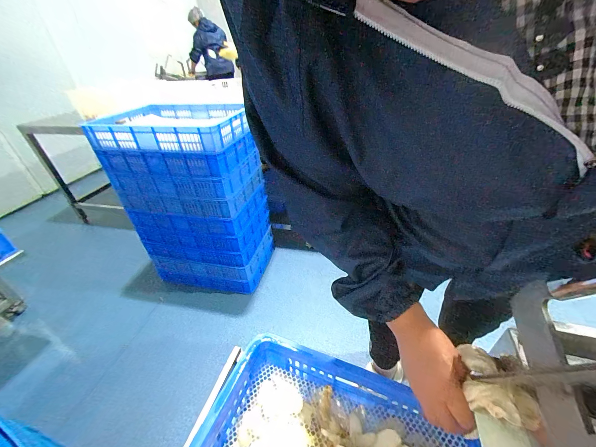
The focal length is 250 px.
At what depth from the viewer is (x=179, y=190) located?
3.384 feet

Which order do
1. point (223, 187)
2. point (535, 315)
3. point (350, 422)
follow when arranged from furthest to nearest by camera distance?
1. point (223, 187)
2. point (350, 422)
3. point (535, 315)

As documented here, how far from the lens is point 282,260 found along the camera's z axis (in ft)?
4.93

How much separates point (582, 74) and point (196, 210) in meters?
1.09

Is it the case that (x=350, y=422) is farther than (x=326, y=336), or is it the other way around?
(x=326, y=336)

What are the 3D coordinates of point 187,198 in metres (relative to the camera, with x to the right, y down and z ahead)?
(-0.452, -0.102, 1.042)

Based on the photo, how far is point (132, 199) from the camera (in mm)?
1103

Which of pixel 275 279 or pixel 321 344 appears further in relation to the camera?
pixel 275 279

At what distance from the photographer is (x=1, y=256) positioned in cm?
92.9

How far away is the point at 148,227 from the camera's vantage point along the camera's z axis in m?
1.16

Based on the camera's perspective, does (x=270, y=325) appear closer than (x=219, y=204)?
No

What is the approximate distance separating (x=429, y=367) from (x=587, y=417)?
161mm

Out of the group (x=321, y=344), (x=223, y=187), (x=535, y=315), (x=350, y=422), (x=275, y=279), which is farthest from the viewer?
(x=275, y=279)

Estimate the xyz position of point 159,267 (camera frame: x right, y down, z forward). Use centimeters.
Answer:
(-73.9, 23.3, 135.3)

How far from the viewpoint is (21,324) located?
113.6 centimetres

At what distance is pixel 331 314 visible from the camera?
1.23 metres

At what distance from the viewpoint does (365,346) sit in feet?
3.48

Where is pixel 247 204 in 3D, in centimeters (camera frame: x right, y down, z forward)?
(-24.4, -9.3, 122.9)

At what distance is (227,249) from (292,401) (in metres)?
0.83

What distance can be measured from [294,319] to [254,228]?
0.50m

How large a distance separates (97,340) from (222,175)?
3.029ft

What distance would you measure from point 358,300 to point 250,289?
1.06 meters

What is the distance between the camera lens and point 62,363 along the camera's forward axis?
39.06 inches
